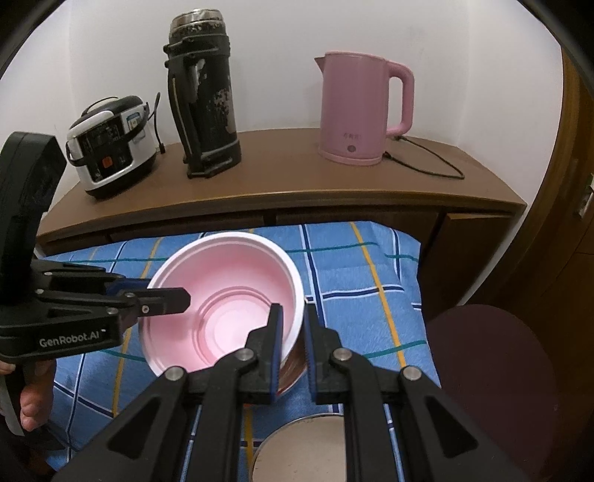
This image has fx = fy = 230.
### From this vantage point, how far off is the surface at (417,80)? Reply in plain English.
Approximately 49.0 centimetres.

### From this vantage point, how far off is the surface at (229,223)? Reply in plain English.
Approximately 37.0 centimetres.

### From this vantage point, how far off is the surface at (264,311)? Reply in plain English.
Approximately 17.5 centimetres.

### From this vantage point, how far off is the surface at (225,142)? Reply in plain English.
Approximately 37.6 centimetres.

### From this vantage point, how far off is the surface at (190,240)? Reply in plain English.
Approximately 33.5 centimetres.

